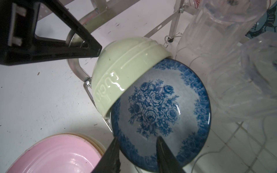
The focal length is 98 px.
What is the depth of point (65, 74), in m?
0.27
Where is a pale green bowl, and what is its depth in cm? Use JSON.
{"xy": [124, 64], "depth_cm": 9.1}
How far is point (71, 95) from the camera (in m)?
0.24
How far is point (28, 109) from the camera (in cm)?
23.9
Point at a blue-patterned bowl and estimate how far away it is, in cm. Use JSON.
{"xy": [161, 104], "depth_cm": 13.9}
